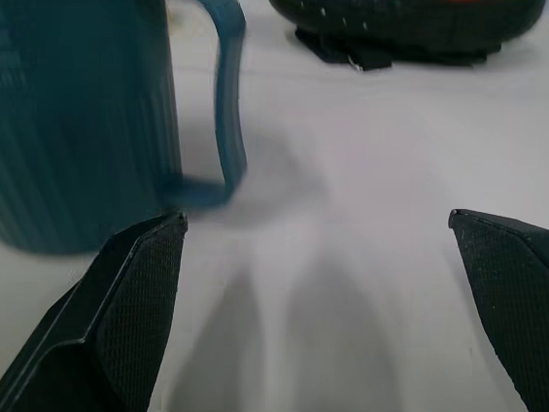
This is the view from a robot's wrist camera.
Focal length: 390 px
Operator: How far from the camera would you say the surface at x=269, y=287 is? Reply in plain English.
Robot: About 13.1 cm from the camera.
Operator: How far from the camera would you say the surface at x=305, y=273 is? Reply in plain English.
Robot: About 13.7 cm from the camera.
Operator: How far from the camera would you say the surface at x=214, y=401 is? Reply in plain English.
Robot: About 9.9 cm from the camera.
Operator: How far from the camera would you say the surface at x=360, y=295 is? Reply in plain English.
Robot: About 13.1 cm from the camera.
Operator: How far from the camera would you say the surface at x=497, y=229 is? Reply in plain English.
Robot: About 8.1 cm from the camera.
